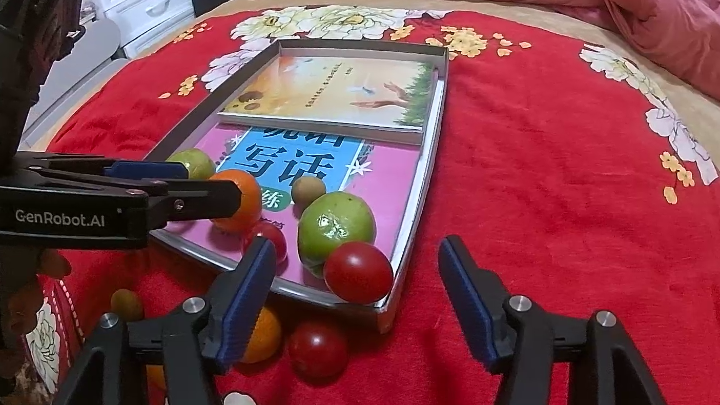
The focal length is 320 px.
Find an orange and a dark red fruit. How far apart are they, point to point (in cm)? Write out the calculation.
Orange: pixel (267, 336), depth ~ 13.8 cm
Dark red fruit: pixel (358, 274), depth ~ 12.7 cm
Difference in the image plane ~ 6.3 cm
Depth difference = 13.8 - 12.7 = 1.1 cm
Distance = sqrt(difference in the image plane**2 + depth difference**2) = sqrt(6.3**2 + 1.1**2) = 6.4 cm
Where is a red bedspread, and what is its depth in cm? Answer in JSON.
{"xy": [574, 185], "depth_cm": 19.9}
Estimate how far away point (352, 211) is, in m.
0.167
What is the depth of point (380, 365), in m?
0.134
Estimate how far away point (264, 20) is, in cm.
51.3
